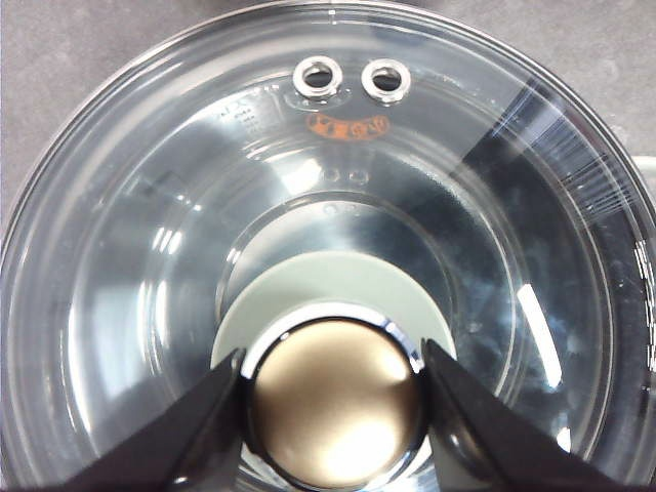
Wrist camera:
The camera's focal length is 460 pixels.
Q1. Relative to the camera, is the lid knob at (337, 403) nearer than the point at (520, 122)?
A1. Yes.

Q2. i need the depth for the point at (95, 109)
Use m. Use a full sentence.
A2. The estimated depth of the point at (95, 109) from the camera is 0.158 m.

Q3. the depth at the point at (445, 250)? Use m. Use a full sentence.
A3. The point at (445, 250) has a depth from the camera of 0.251 m.

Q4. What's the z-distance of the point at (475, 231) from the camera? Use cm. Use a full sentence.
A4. The range from the camera to the point at (475, 231) is 22.9 cm.

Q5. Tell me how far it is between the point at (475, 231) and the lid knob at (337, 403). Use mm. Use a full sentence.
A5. The Euclidean distance from the point at (475, 231) to the lid knob at (337, 403) measures 156 mm.

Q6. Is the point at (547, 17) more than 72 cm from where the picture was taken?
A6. No.

